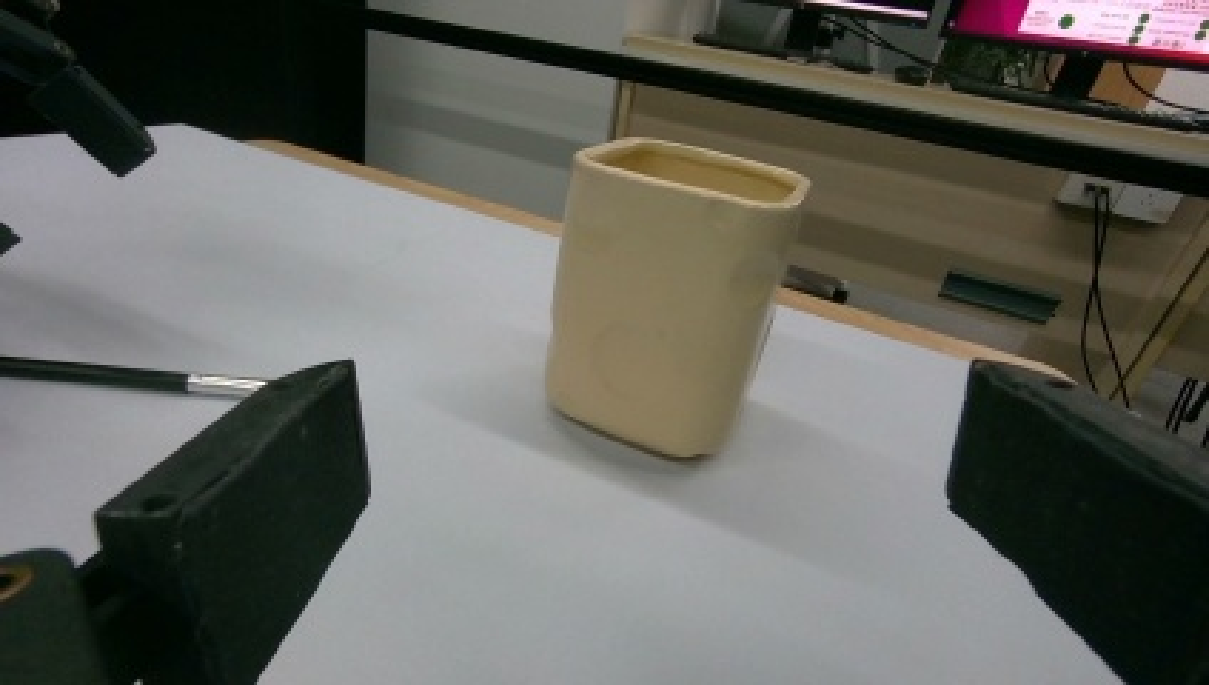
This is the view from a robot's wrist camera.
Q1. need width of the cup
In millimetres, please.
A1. Side to side, the width of the cup is about 81 millimeters.

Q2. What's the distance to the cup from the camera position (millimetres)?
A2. The cup appears at a camera distance of 203 millimeters.

